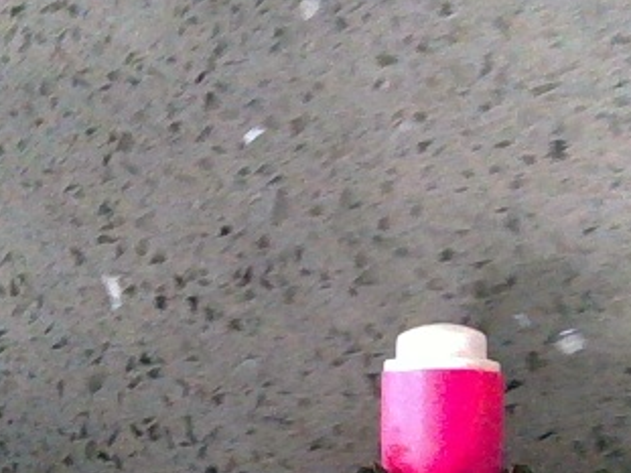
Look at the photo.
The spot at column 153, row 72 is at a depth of 14.1cm.
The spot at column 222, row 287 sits 12.8cm from the camera.
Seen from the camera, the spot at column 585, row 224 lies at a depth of 12.1cm.
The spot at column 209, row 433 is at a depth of 12.1cm.
